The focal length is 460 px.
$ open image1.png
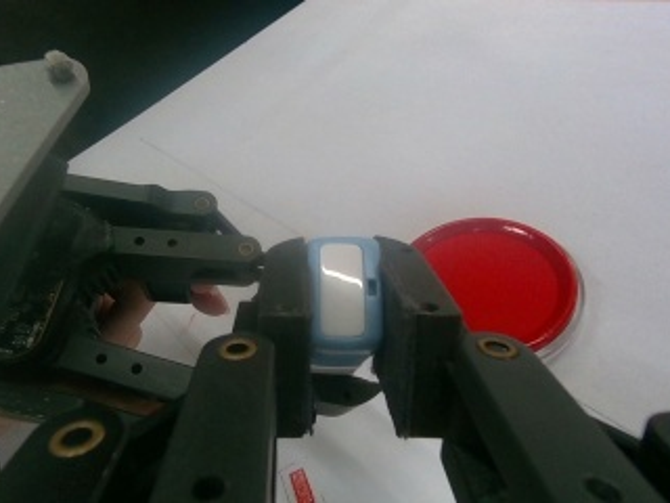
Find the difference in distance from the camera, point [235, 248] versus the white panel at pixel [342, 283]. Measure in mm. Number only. 54
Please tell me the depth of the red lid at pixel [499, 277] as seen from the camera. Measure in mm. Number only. 204
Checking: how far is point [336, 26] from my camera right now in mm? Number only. 464
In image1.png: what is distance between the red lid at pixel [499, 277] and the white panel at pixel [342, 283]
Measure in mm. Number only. 132
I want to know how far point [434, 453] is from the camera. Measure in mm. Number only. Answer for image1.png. 175
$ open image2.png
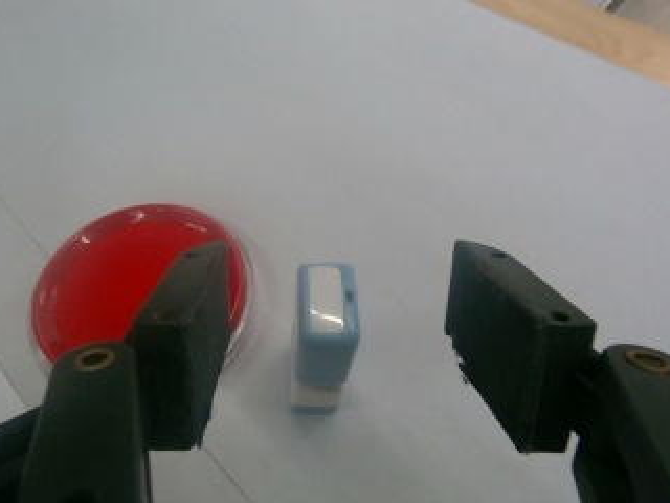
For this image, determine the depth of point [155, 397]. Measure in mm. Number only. 70
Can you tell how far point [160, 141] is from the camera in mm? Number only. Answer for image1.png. 402
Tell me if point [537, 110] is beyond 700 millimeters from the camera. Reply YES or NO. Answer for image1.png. NO
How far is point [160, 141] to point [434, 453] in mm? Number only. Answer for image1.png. 349
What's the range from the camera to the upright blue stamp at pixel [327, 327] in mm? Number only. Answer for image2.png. 116
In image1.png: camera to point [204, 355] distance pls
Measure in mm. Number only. 67
